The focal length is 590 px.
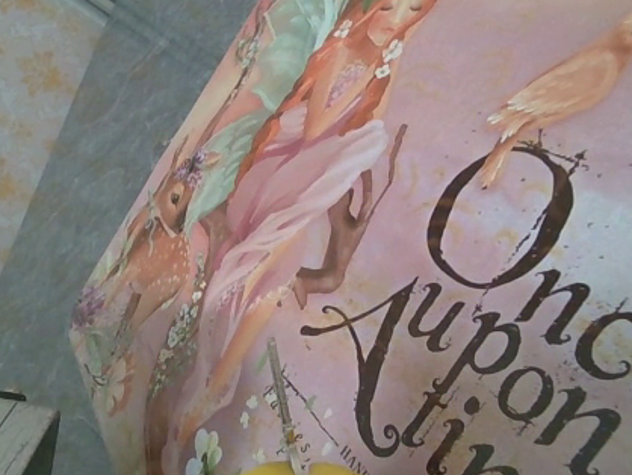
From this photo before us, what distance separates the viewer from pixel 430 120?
12.9 centimetres

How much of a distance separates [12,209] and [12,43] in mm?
190

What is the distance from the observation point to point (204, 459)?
13.9 centimetres

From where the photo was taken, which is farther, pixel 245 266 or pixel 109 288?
pixel 109 288

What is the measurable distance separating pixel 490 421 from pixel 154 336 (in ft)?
0.366

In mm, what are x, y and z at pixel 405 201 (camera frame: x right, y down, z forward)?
(19, -7, 125)

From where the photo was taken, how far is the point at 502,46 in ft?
0.406

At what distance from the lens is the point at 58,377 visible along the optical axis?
41.7 centimetres

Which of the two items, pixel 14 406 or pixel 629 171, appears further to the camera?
pixel 14 406

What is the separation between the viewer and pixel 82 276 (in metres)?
0.454

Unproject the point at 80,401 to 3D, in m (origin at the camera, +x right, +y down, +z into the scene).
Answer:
(-0.154, 0.107, 0.377)

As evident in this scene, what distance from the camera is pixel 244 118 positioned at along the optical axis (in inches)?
7.19

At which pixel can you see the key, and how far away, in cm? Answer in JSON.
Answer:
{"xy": [285, 406], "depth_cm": 12.6}

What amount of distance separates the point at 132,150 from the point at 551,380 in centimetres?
44.2

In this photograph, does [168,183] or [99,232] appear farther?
[99,232]

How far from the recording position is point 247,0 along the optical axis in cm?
43.3

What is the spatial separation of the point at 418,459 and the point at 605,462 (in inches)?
1.22

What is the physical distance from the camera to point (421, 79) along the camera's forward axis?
5.36 inches
